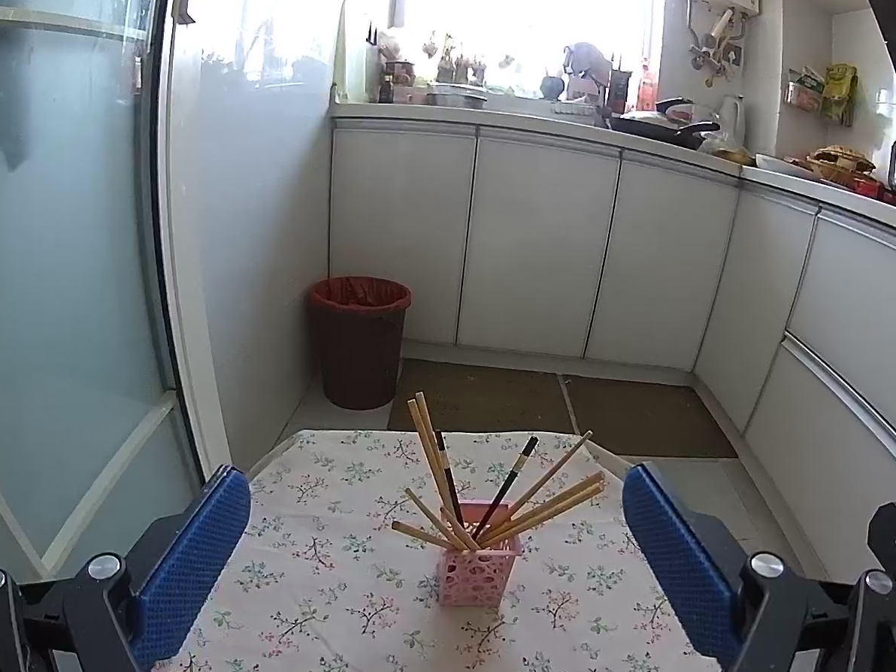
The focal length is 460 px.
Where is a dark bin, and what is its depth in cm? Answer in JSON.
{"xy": [358, 316], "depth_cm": 108.8}
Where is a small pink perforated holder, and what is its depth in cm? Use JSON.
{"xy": [470, 577], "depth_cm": 42.8}
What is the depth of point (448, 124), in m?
1.147
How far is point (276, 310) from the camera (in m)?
0.997
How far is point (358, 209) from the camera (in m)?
1.272
